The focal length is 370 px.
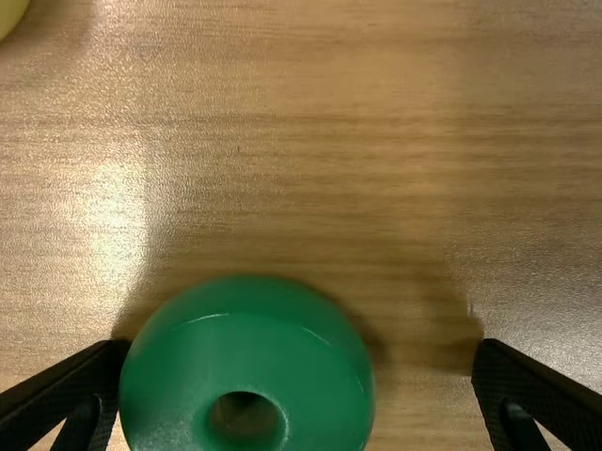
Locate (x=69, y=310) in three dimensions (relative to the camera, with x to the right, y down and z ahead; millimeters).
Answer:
(-59, 22, 95)

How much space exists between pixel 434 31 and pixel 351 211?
0.04m

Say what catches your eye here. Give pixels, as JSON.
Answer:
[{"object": "dark green ring", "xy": [311, 375]}]

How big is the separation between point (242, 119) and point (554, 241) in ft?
0.26

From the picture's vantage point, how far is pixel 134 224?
0.291 ft

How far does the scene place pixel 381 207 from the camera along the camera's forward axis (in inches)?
3.42

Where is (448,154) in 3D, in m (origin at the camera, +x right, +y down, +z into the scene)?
(0.035, -0.017, 0.084)

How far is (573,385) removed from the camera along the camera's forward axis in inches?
2.59

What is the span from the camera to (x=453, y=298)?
0.09 m

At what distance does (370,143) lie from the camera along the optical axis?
8.3 cm

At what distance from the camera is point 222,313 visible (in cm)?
7.3

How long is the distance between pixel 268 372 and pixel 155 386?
24 mm

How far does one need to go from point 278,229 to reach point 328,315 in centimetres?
2.3

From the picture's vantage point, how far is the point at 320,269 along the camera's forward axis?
91 mm

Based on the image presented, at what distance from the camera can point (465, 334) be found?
9.5cm
